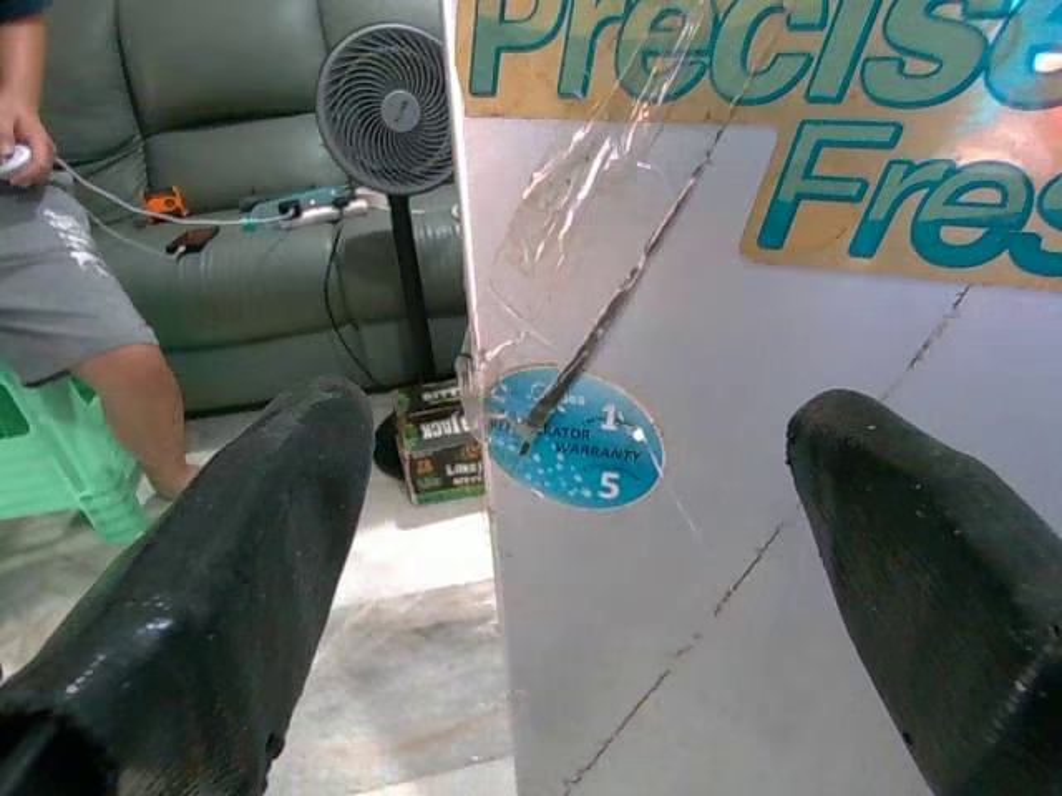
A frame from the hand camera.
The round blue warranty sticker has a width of 74 mm.
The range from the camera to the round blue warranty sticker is 283 mm.
